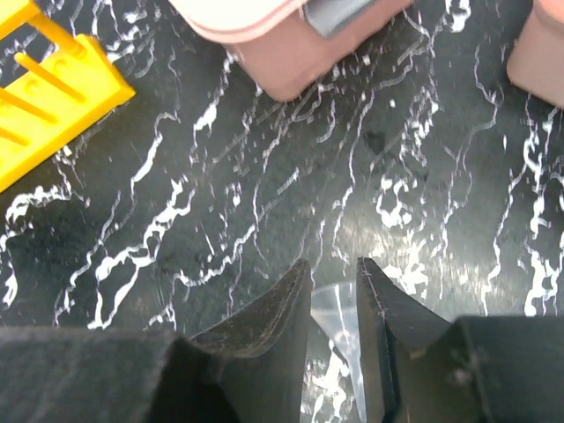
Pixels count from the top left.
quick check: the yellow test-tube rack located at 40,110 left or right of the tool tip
left
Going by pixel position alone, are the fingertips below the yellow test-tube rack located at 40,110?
yes
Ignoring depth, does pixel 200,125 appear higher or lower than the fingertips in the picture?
higher
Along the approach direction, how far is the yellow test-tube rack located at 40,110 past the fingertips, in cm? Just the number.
20.6
